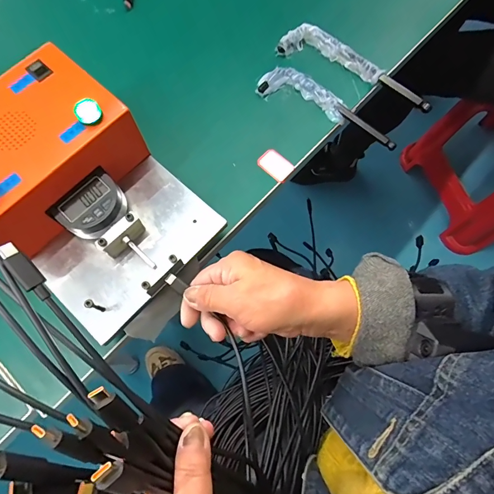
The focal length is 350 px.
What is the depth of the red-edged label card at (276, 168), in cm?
36.6
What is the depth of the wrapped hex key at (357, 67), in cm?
39.6
